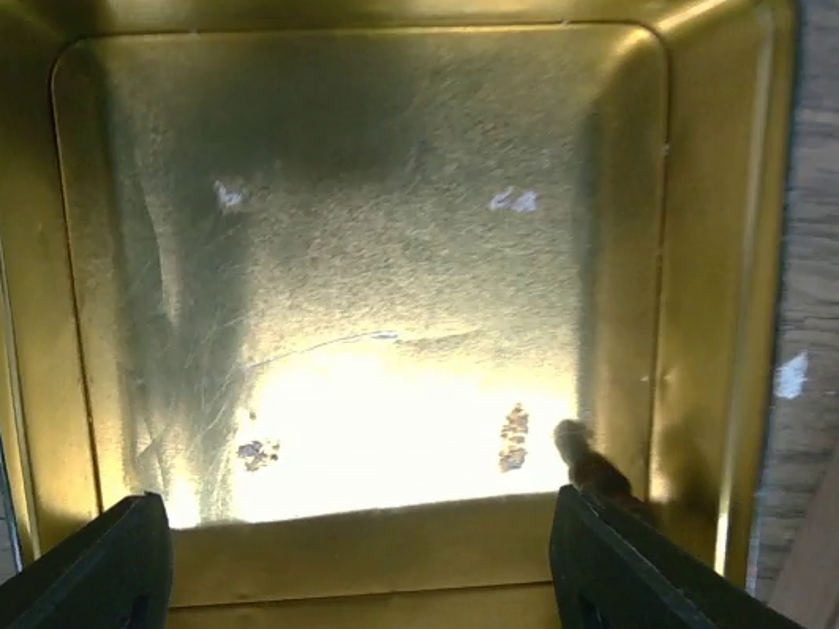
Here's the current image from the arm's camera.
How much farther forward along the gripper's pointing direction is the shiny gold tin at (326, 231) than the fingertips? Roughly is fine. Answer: 10 centimetres
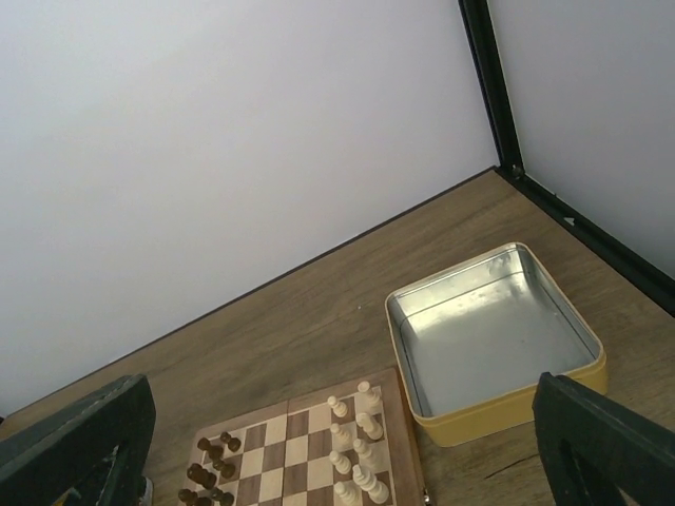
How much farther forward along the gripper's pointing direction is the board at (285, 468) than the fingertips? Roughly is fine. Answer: 23 centimetres
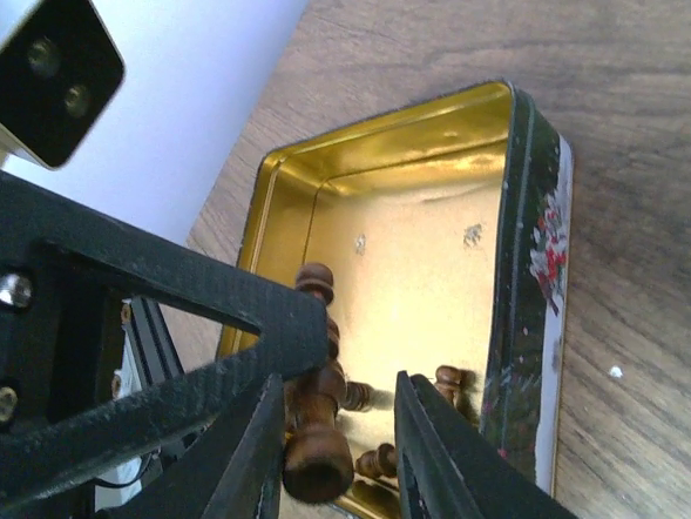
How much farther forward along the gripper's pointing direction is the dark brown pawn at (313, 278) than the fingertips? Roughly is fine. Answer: 3 centimetres
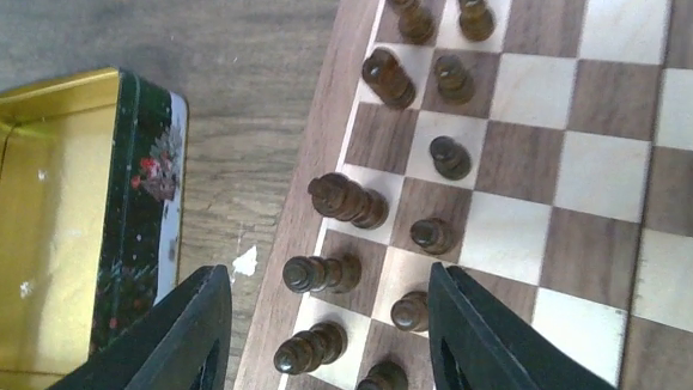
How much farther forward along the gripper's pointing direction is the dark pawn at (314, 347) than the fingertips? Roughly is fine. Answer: 5 centimetres
